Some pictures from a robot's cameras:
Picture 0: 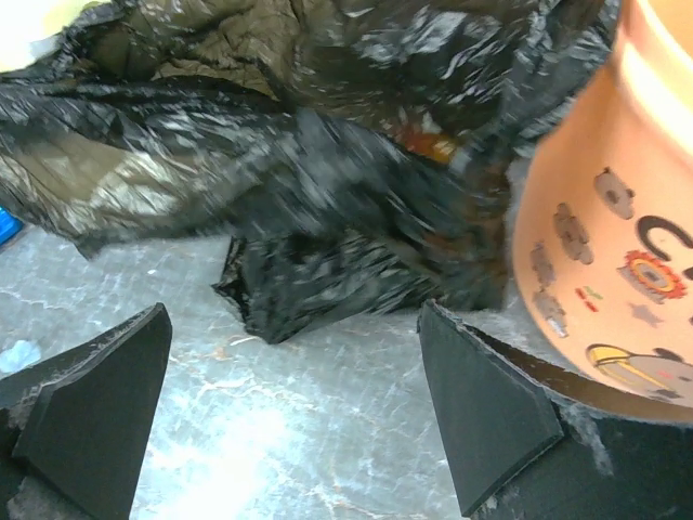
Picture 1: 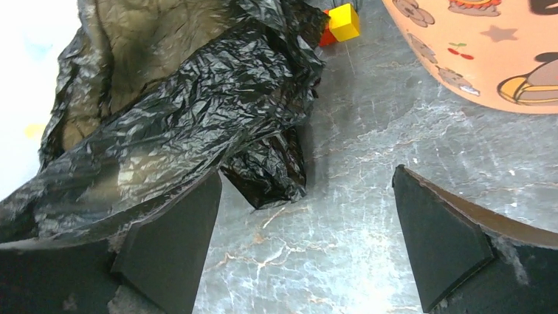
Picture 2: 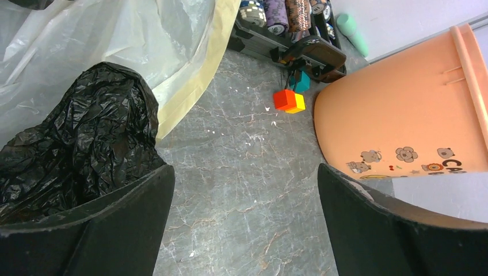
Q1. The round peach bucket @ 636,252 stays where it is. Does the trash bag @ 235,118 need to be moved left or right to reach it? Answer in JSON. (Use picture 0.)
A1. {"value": "right"}

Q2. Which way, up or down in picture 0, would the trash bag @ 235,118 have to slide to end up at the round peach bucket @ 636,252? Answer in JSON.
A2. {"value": "down"}

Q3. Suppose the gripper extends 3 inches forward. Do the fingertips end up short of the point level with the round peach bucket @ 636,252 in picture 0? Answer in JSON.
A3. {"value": false}

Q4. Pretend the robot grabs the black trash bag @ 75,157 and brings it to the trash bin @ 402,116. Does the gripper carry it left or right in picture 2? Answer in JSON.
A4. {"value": "right"}

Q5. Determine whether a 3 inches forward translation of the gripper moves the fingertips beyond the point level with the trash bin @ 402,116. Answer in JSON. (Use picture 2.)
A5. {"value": false}

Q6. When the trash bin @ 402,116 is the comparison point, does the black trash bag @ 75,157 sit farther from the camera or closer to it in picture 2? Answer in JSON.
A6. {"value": "closer"}

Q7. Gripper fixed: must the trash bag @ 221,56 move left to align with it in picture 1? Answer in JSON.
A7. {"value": false}

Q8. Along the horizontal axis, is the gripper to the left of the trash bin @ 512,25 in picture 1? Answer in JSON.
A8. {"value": true}

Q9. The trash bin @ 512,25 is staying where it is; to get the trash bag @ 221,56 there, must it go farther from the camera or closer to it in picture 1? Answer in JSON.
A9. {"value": "closer"}

